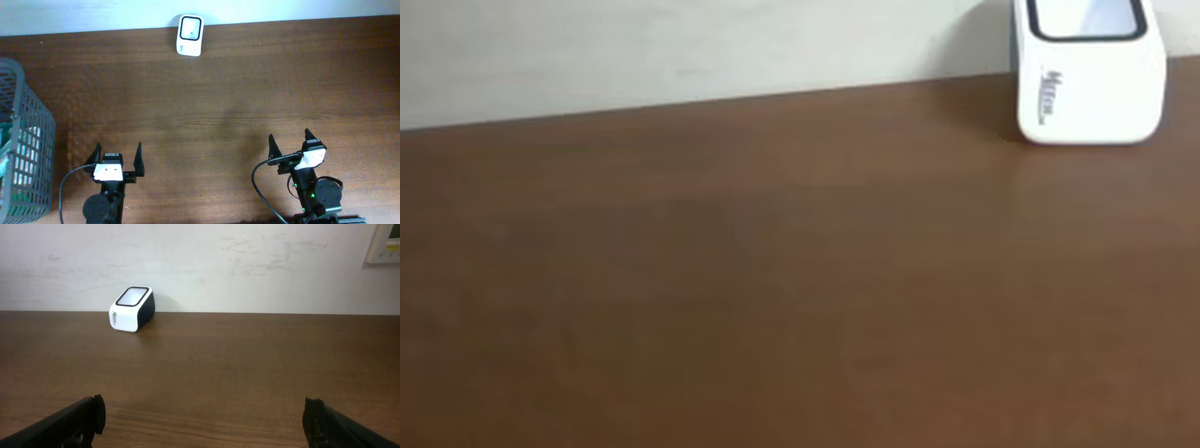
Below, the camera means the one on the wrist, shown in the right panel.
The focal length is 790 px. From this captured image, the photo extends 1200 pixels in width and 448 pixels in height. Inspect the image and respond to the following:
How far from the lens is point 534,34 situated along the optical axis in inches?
23.53

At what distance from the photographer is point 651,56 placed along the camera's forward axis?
2.007 feet

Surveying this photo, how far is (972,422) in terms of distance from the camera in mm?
324

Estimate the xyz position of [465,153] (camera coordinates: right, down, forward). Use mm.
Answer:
(-248, -53, 576)

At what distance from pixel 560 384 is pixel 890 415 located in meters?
0.15

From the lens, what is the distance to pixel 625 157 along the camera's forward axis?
0.55 meters

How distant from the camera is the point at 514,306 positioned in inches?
16.20

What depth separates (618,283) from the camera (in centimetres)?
42.4

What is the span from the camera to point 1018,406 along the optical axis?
329 millimetres

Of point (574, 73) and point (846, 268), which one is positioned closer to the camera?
point (846, 268)

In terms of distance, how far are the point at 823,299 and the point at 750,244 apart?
0.07 m

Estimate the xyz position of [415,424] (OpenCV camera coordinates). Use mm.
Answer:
(-168, 88, 343)

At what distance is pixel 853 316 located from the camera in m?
0.39

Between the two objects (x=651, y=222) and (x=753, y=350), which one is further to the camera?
(x=651, y=222)

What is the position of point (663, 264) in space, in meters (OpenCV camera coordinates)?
(-0.076, 0.022, 0.437)

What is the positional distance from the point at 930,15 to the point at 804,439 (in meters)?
0.39

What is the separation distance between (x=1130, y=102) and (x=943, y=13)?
172 millimetres

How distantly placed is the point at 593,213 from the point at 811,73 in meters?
0.23

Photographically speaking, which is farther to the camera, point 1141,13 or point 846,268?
point 1141,13

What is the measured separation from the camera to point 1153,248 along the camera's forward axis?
414mm

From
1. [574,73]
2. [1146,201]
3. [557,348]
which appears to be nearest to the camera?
[557,348]

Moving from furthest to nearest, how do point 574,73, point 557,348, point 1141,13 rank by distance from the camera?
point 574,73 → point 1141,13 → point 557,348

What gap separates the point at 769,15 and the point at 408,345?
13.76 inches
